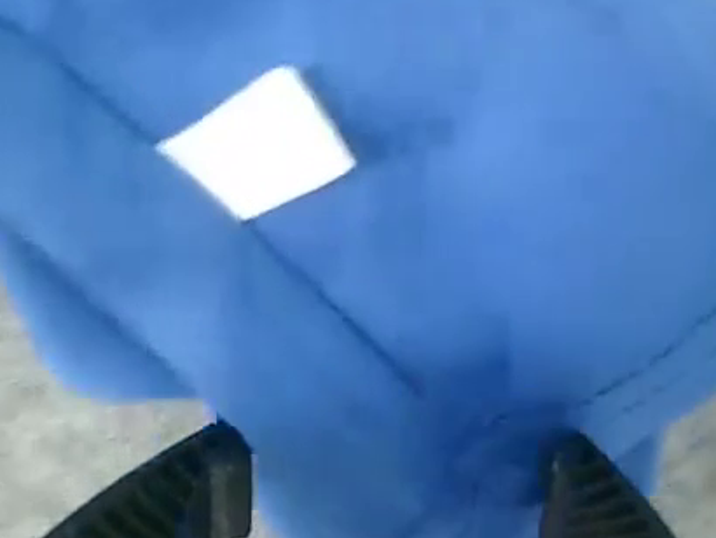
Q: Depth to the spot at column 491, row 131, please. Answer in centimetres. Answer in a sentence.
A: The depth of the spot at column 491, row 131 is 13.0 cm.
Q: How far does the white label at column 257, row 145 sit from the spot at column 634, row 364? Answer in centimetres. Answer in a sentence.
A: Measured in 3D, the distance from the spot at column 634, row 364 to the white label at column 257, row 145 is 7.7 cm.
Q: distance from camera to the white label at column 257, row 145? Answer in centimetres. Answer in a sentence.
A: Measured from the camera, the white label at column 257, row 145 is 13.3 cm away.
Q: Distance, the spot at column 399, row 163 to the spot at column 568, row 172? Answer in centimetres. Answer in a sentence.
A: A straight line from the spot at column 399, row 163 to the spot at column 568, row 172 would be 2.7 cm long.
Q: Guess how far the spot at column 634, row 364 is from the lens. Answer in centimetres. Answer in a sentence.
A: The image puts the spot at column 634, row 364 at a depth of 14.3 cm.
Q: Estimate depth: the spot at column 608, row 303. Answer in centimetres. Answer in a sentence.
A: From the lens, the spot at column 608, row 303 is about 14.1 cm away.
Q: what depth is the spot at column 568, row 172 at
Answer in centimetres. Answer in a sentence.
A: Seen from the camera, the spot at column 568, row 172 lies at a depth of 13.2 cm.
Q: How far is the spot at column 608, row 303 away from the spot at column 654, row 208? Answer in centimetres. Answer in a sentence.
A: The spot at column 654, row 208 lies at a distance from the spot at column 608, row 303 of about 1.8 cm.
